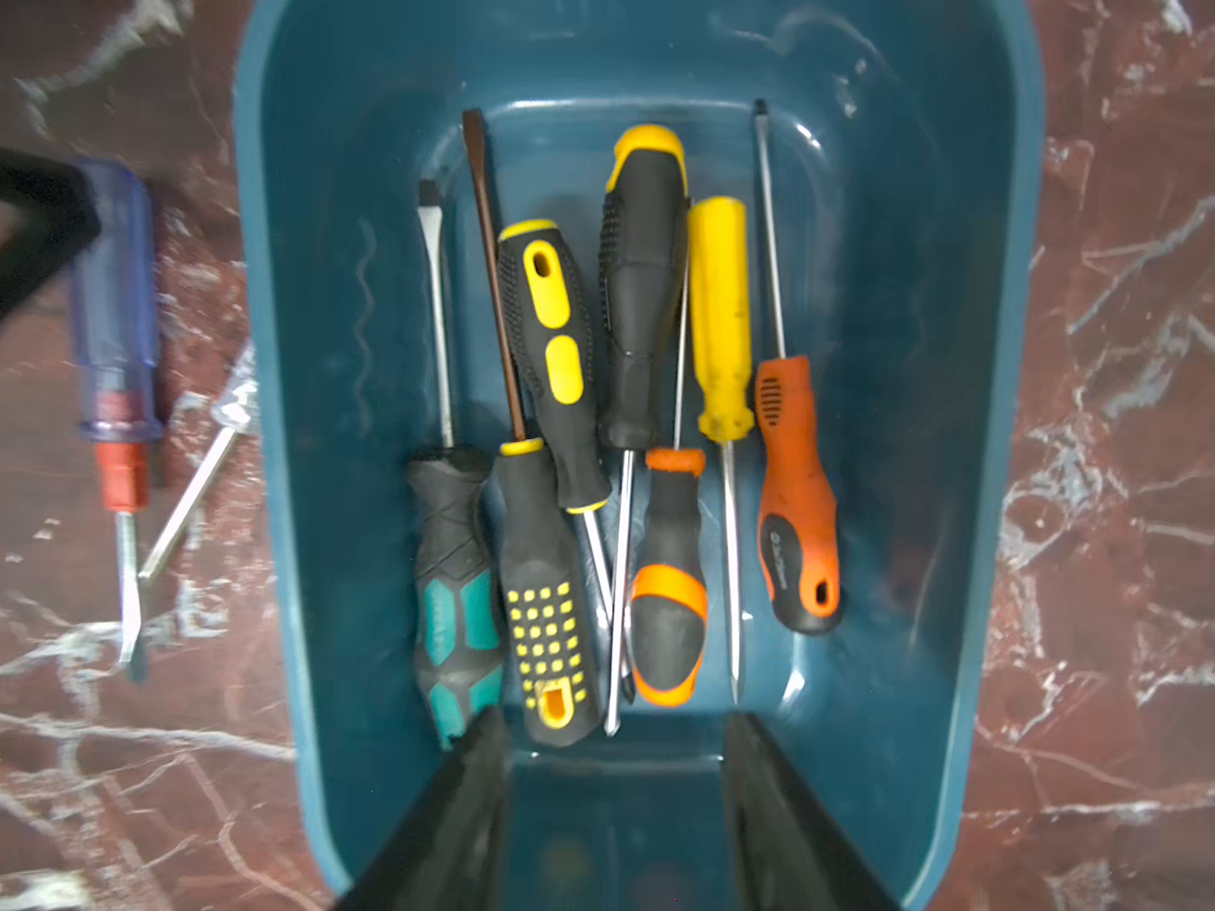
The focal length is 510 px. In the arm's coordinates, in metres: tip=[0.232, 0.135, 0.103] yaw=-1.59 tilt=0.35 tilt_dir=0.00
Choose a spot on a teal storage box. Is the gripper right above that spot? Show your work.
Teal storage box: pixel (274, 395)
Spot straight below the gripper: (617, 575)
Offset right in the image ≈ -0.075 m
Offset up in the image ≈ 0.060 m
Image right, in the arm's axes = (cos(yaw), sin(yaw)) = (cos(-1.59), sin(-1.59)) = (-0.019, -1.000)
Image up, in the arm's axes = (-sin(yaw), cos(yaw)) = (1.000, -0.019)
Move = offset right · image right + offset up · image up = -0.075 · (-0.019, -1.000) + 0.060 · (1.000, -0.019) = (0.061, 0.074) m
New position = tip + move = (0.232, 0.135) + (0.061, 0.074) = (0.293, 0.209) m
Distance to move = √(0.061² + 0.074²) = 0.096 m
Lined up (within 0.02 m)? 0.096 ≥ 0.02, so no
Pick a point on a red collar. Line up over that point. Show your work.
Red collar: pixel (121, 474)
Spot straight below the gripper: (617, 575)
Offset right in the image ≈ -0.165 m
Offset up in the image ≈ 0.033 m
Image right, in the arm's axes = (cos(yaw), sin(yaw)) = (cos(-1.59), sin(-1.59)) = (-0.019, -1.000)
Image up, in the arm's axes = (-sin(yaw), cos(yaw)) = (1.000, -0.019)
Move = offset right · image right + offset up · image up = -0.165 · (-0.019, -1.000) + 0.033 · (1.000, -0.019) = (0.036, 0.164) m
New position = tip + move = (0.232, 0.135) + (0.036, 0.164) = (0.268, 0.299) m
Distance to move = √(0.036² + 0.164²) = 0.168 m
Lined up already (within 0.02 m)? 0.168 ≥ 0.02, so no
